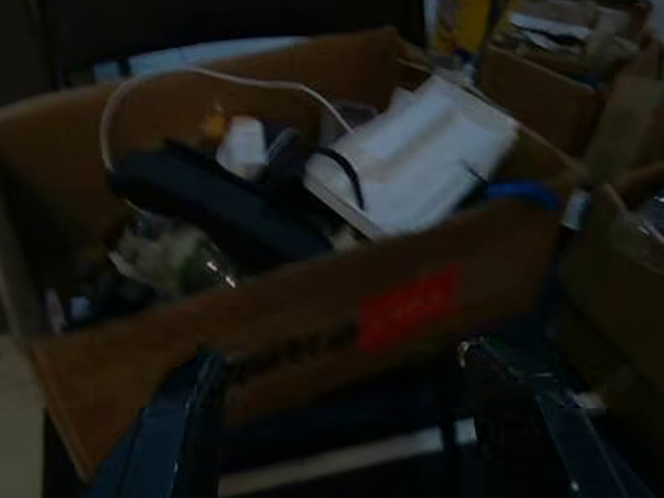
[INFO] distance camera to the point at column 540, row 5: 128 cm
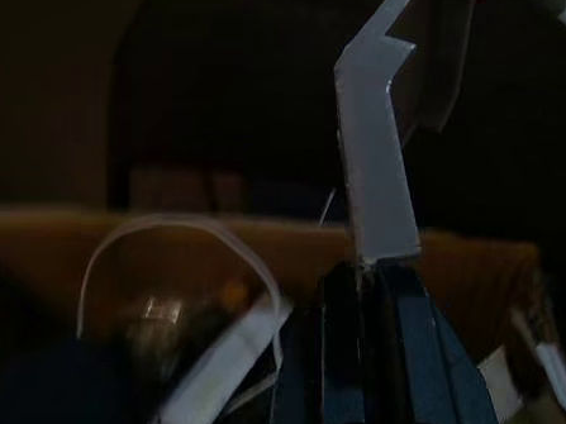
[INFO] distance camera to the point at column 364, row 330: 9 cm
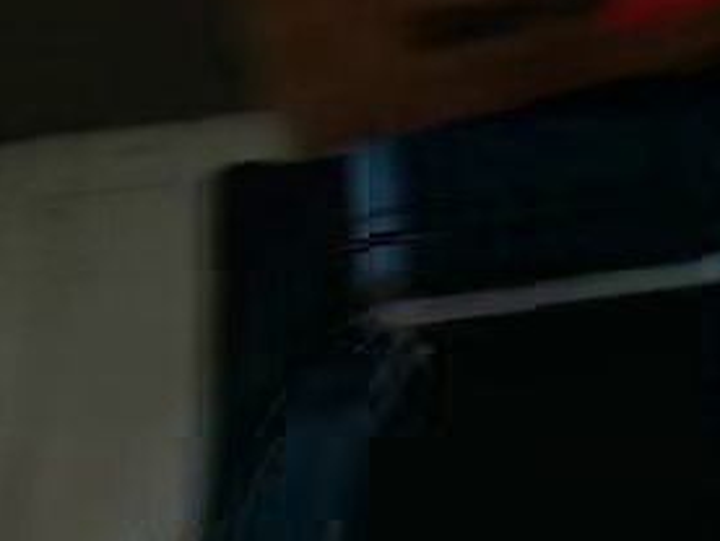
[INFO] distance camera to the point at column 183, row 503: 101 cm
